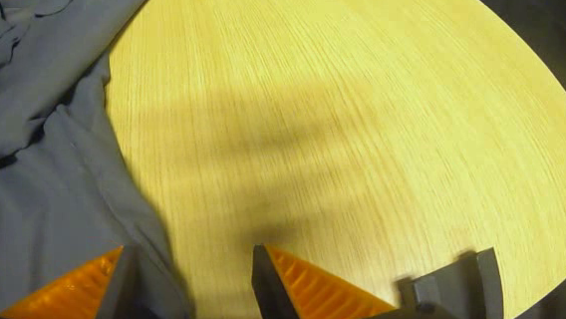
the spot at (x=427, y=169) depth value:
192 millimetres
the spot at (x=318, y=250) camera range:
173 millimetres
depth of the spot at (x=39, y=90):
198 millimetres
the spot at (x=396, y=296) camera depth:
158 millimetres
